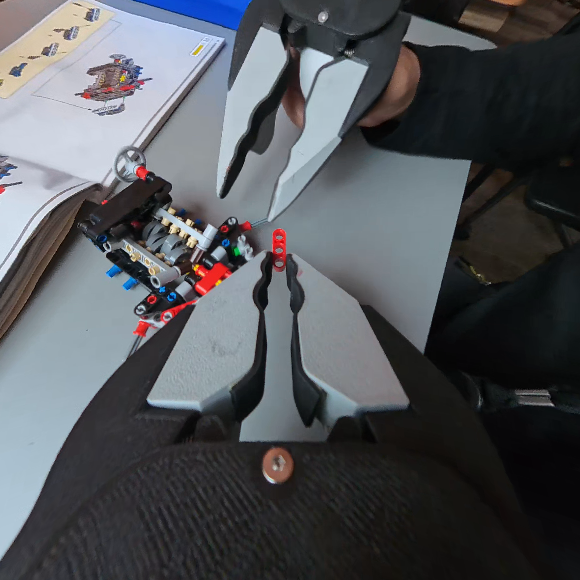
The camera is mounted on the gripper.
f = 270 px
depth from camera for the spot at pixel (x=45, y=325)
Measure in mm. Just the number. 162
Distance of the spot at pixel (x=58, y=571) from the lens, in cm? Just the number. 3.9
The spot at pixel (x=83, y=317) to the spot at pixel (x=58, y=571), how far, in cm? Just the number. 16.4
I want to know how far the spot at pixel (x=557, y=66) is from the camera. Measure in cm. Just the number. 22.2
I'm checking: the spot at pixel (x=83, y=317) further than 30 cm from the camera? no
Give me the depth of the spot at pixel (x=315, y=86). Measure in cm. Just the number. 15.1
